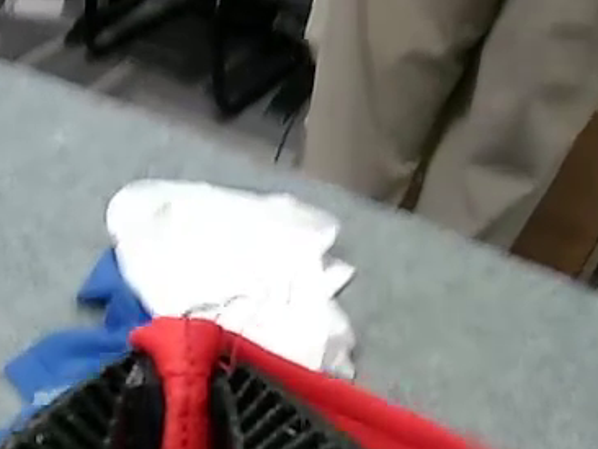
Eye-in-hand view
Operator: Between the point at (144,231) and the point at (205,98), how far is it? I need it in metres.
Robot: ~1.41 m
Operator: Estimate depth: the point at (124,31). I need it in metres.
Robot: ~2.08 m
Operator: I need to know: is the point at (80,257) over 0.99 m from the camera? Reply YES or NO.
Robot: NO
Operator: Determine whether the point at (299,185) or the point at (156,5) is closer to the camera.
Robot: the point at (299,185)
